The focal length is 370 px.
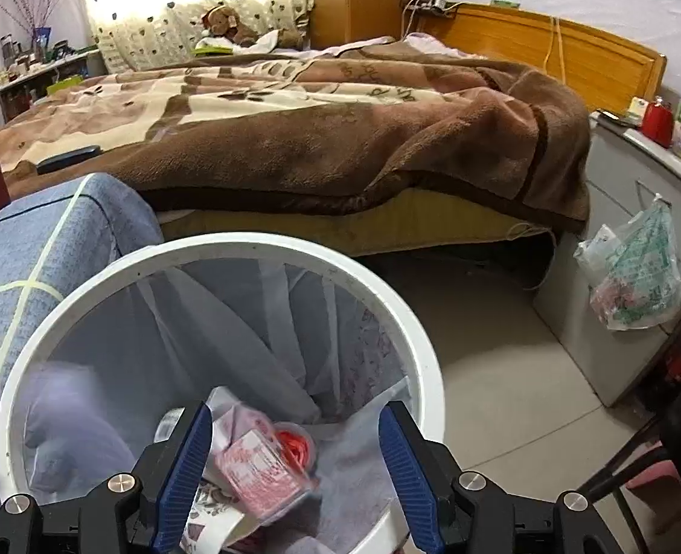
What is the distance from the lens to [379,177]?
60.9 centimetres

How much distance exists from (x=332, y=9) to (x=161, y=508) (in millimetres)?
2349

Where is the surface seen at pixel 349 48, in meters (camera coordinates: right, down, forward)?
(0.081, -1.150, 1.618)

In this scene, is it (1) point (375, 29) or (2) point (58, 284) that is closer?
(2) point (58, 284)

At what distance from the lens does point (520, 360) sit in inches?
32.18

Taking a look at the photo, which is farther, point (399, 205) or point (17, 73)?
point (17, 73)

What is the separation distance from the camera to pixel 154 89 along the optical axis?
0.928 meters

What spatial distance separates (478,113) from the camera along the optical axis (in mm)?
633

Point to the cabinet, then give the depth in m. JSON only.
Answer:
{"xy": [570, 296], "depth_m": 0.799}

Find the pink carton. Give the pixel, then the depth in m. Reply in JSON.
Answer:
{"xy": [261, 471], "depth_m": 0.193}

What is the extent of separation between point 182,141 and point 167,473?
1.919ft

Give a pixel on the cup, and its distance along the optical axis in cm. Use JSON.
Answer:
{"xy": [210, 528], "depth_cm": 17.5}

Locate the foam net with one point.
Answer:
(71, 432)

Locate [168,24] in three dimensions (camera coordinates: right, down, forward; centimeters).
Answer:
(-106.7, -176.7, 190.4)

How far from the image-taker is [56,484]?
0.434ft

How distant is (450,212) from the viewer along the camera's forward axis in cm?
70.0

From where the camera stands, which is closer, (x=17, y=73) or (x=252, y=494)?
(x=252, y=494)

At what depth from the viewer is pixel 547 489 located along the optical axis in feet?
1.851

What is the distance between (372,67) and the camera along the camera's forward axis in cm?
92.0

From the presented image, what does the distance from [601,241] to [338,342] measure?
684 mm

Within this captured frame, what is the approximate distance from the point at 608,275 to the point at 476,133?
38.6 cm
